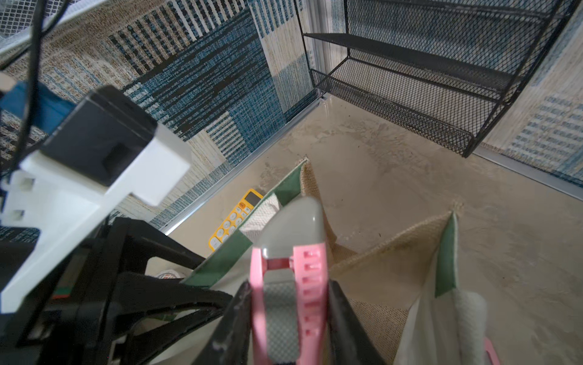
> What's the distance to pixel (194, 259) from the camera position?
Approximately 16.0 cm
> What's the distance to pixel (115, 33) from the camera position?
Approximately 32.2 cm
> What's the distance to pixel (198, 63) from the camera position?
Approximately 41.3 cm
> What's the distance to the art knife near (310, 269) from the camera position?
Approximately 8.8 cm
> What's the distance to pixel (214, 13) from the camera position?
Approximately 38.8 cm
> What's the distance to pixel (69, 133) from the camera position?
Approximately 7.8 cm
